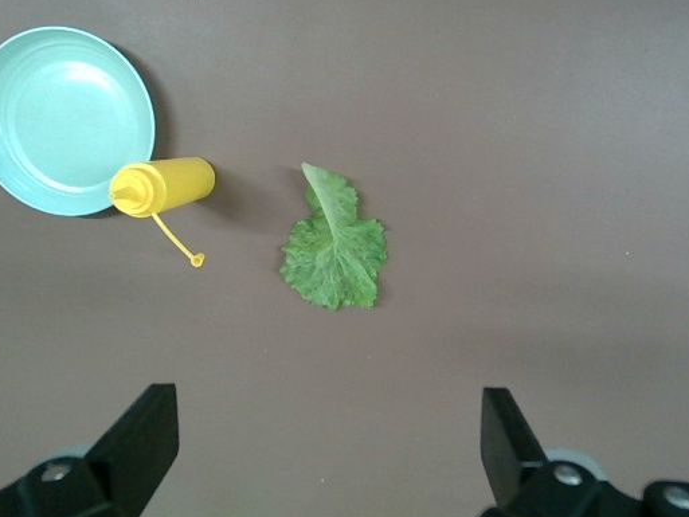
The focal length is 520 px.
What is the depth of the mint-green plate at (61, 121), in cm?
57.5
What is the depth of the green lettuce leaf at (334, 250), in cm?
60.0
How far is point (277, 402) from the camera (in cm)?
61.7
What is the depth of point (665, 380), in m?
0.599
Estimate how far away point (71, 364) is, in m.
0.617
